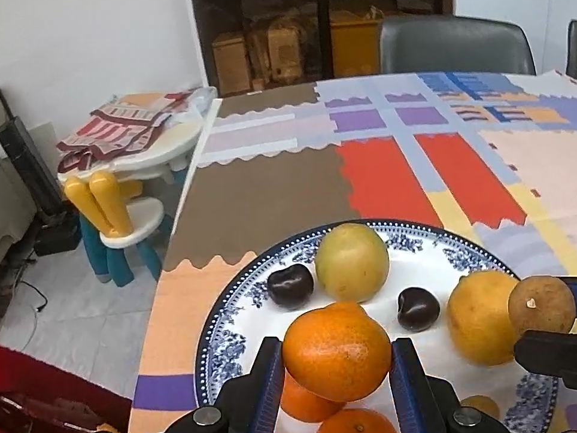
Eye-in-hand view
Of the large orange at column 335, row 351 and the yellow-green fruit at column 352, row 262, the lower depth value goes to the large orange.
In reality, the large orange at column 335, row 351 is 3 cm wide.
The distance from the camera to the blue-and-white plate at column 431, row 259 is 27 cm.
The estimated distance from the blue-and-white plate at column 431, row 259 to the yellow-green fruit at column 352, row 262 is 7 cm.
